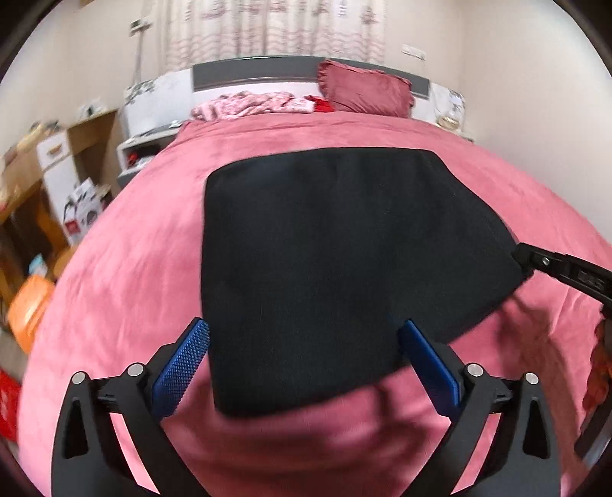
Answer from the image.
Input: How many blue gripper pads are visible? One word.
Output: Two
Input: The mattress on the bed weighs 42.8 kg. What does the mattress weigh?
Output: 42.8 kg
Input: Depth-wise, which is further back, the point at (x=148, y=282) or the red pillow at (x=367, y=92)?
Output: the red pillow at (x=367, y=92)
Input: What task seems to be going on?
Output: Handling or folding black fabric
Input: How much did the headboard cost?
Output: Can't tell from the photo.
